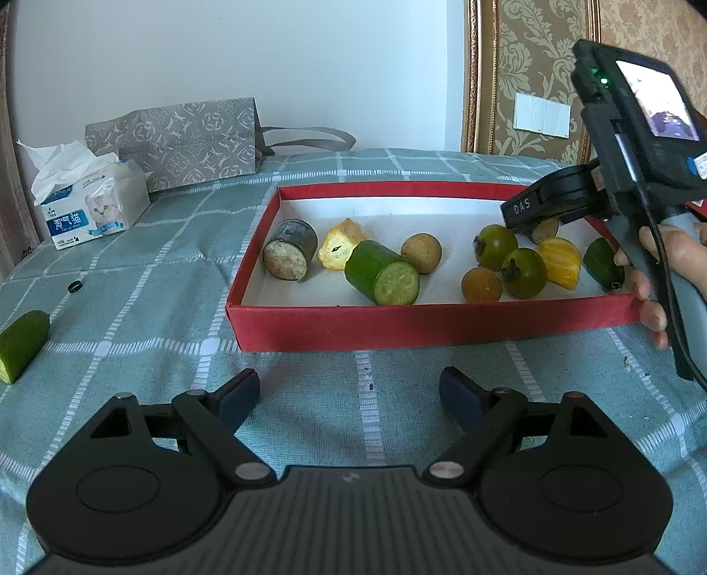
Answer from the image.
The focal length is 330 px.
- Which one's nearer, the surface at [335, 246] or the surface at [328, 40]?
- The surface at [335, 246]
- What's the camera depth reading for the surface at [319, 66]?
- About 61.0 centimeters
- Estimate the distance between the camera and the surface at [439, 206].
- About 32.1 centimeters
- Give me the range from the camera to the surface at [438, 550].
- About 3.9 centimeters
- Give me the direct distance from the surface at [438, 550] to the surface at [166, 201].
- About 49.2 centimeters
- distance camera the surface at [520, 403]
- About 8.7 centimeters
- At what distance from the camera does the surface at [166, 201] appear?
- About 40.7 centimeters
